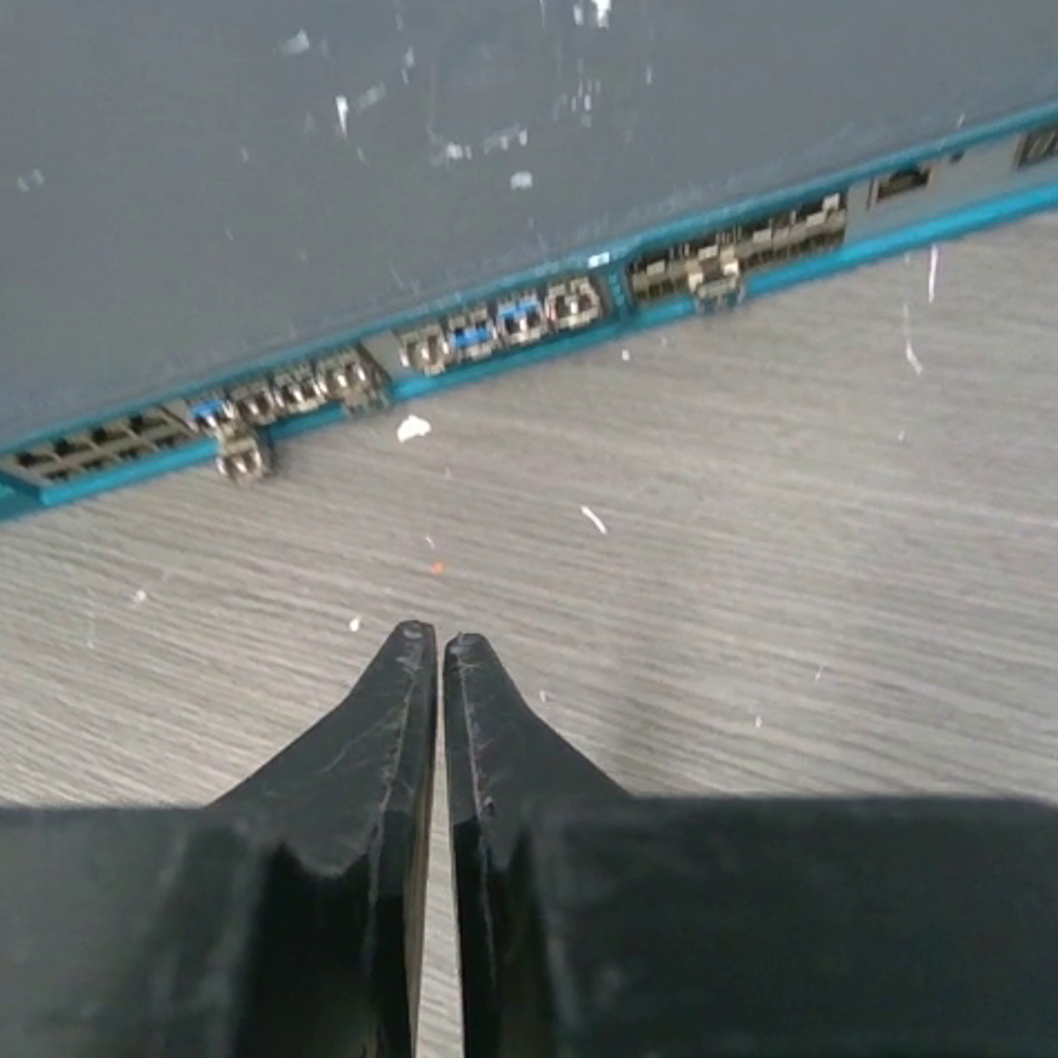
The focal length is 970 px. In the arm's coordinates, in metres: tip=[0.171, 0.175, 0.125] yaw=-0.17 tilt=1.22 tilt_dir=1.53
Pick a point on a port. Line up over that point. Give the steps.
Port: at (534, 314)
Going straight down, the gripper lands at: (586, 737)
Error right in the picture: about -0.003 m
Error up in the picture: about 0.110 m
Picture right, in the arm's axes = (cos(yaw), sin(yaw)) = (cos(-0.17), sin(-0.17)) = (0.986, -0.169)
Picture up, in the arm's axes = (-sin(yaw), cos(yaw)) = (0.169, 0.986)
Move = error right * picture right + error up * picture up = -0.003 * (0.986, -0.169) + 0.110 * (0.169, 0.986) = (0.016, 0.109) m
Target = tip + move = (0.171, 0.175) + (0.016, 0.109) = (0.187, 0.284) m
Length of the move = sqrt(0.016^2 + 0.109^2) = 0.110 m
Lined up to begin with (within 0.02 m)? 0.110 >= 0.02, so no
